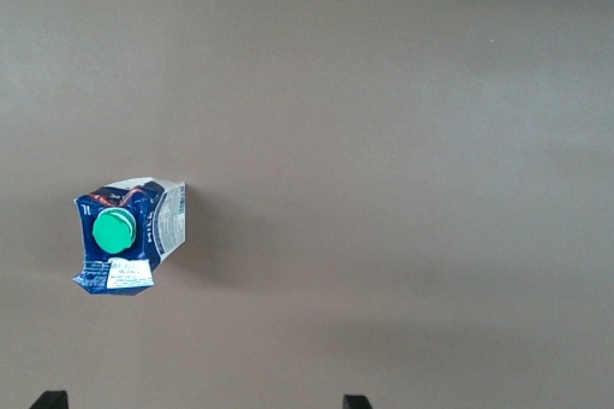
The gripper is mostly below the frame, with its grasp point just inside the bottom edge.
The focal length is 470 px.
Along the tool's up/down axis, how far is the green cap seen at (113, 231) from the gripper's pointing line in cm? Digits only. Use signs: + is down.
-4.1
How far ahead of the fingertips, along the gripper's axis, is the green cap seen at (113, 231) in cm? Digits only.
19.4
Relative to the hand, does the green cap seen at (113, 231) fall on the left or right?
left
